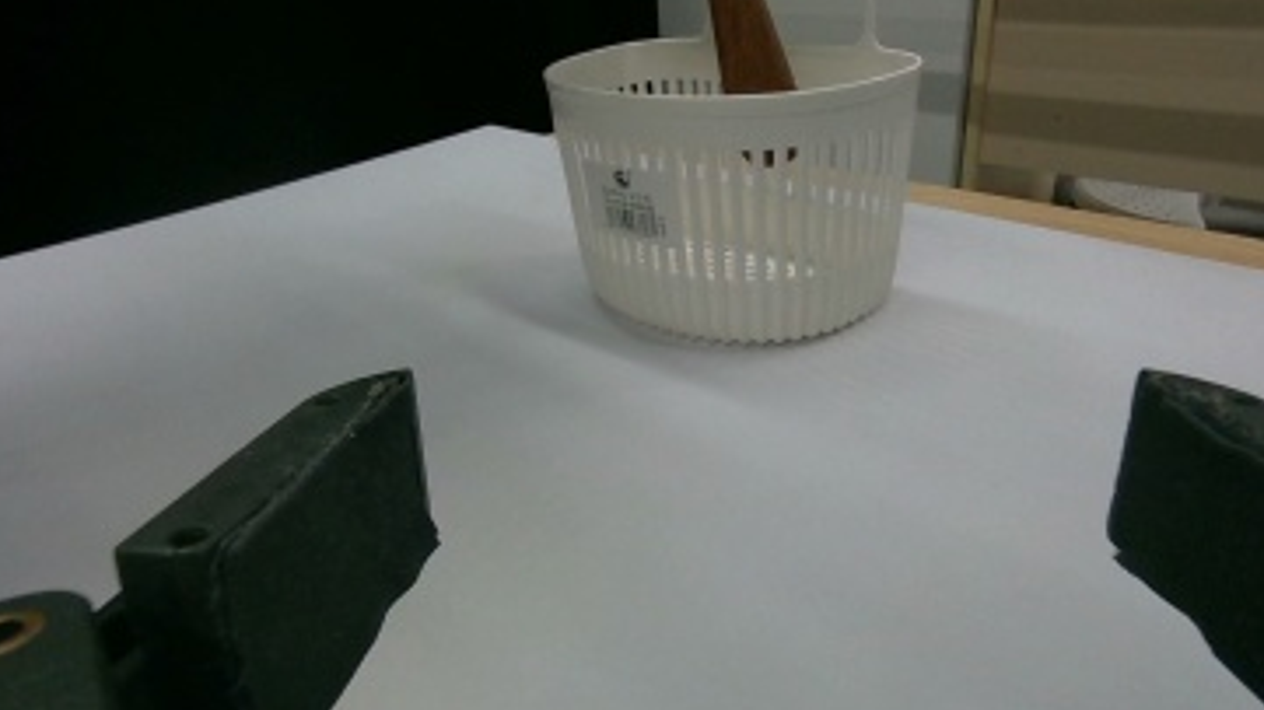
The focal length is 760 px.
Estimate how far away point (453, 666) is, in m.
0.18
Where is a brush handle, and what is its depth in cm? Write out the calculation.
Location: (747, 47)
Edge pixels: (711, 18), (769, 8)
Apparent span = sqrt((769 - 711)^2 + (18 - 8)^2) = 59 px
True span: about 2.4 cm
Distance from the camera = focal length * true span / apparent span = 760 * 2.4 / 59 = 30.9 cm
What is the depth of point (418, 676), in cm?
18.2
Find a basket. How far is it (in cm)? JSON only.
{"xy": [740, 187], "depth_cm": 27.4}
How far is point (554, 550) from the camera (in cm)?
21.7
